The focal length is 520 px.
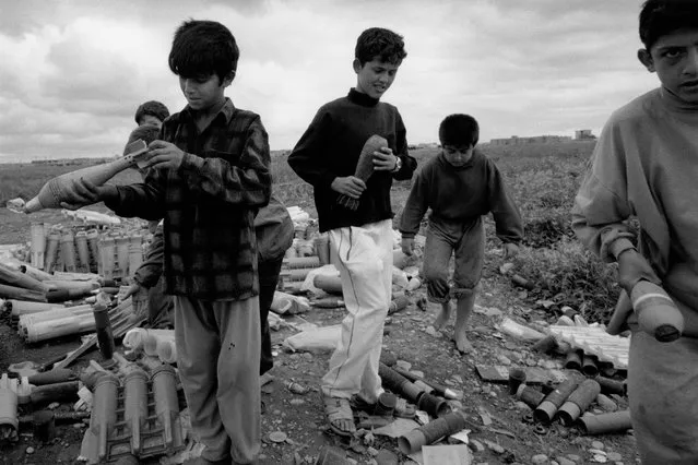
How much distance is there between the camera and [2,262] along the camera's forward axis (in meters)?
6.49

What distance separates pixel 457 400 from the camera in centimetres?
375

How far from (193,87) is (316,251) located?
5353 mm

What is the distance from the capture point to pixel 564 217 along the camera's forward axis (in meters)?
8.48

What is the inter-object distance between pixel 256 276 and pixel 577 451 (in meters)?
2.39

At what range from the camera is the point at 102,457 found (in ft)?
8.93

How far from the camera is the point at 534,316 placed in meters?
5.95

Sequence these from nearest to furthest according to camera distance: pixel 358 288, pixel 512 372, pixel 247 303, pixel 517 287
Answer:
pixel 247 303, pixel 358 288, pixel 512 372, pixel 517 287

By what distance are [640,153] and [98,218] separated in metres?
9.20

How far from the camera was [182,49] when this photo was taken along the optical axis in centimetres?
216

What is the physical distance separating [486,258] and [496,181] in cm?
379

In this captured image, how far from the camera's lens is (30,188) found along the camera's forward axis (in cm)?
2131

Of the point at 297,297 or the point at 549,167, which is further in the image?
the point at 549,167

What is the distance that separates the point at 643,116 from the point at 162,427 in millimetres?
2753

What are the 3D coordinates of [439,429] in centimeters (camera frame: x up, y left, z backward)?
(-118, -54, -315)

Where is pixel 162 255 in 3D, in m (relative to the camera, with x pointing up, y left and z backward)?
(-0.14, 1.08, -3.04)

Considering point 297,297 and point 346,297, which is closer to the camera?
point 346,297

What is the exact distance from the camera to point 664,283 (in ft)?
6.05

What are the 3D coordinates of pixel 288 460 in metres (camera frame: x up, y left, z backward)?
(-1.25, 0.33, -2.88)

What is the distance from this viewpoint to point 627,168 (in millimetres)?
1788

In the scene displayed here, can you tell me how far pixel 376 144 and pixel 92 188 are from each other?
155 centimetres

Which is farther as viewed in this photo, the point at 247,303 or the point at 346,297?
the point at 346,297

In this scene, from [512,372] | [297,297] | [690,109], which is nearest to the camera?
[690,109]
